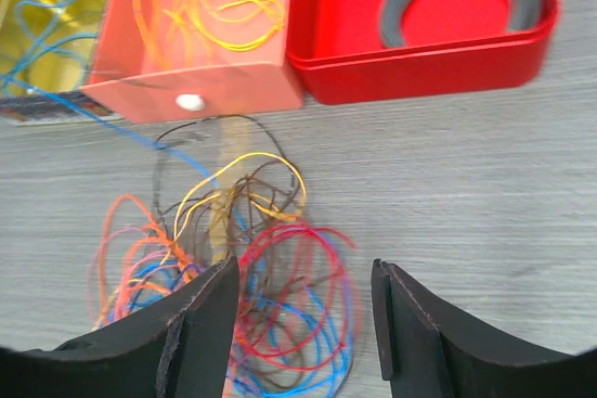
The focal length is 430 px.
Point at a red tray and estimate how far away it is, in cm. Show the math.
Location: (459, 50)
Opposite edges: (288, 33), (552, 33)
Size in the image = 552 - 288 = 264 px
Real size ≈ 18.2 cm
Distance = focal length × real size / size in the image = 430 × 18.2 / 264 = 29.6 cm
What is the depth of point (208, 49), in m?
0.415
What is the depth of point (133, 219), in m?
0.390
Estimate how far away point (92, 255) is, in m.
0.395
